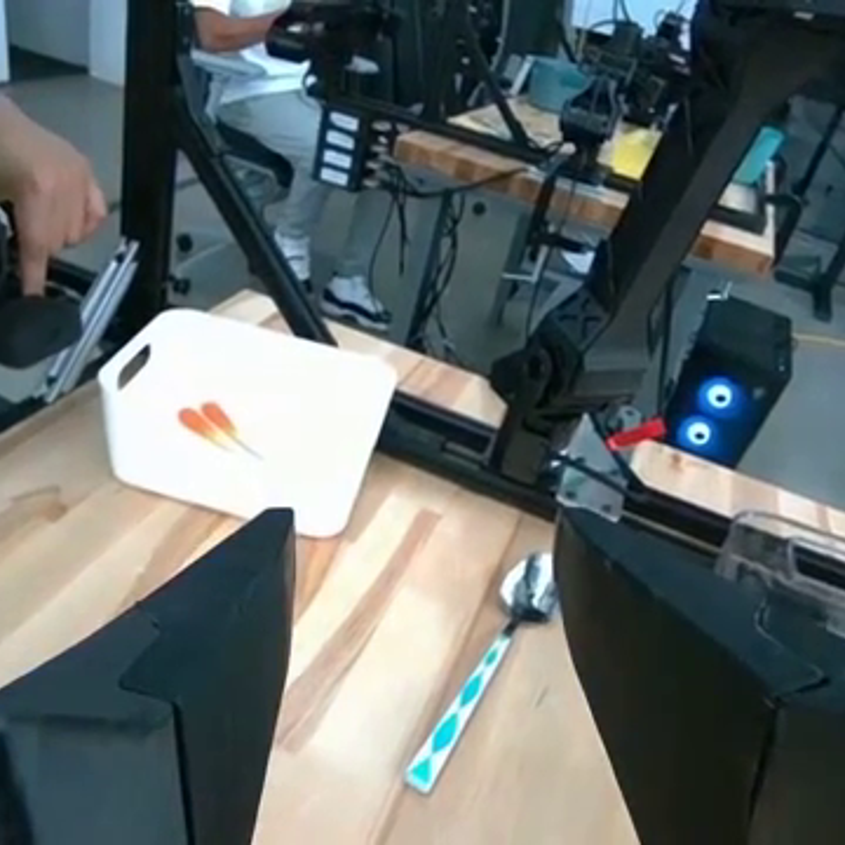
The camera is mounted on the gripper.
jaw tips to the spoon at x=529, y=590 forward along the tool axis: 34.4 cm
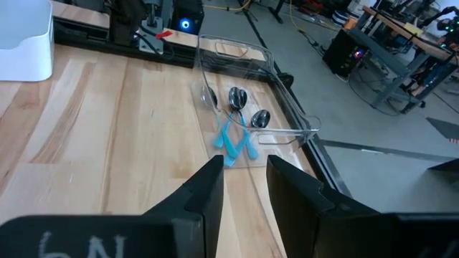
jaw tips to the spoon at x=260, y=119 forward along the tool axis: 35.3 cm
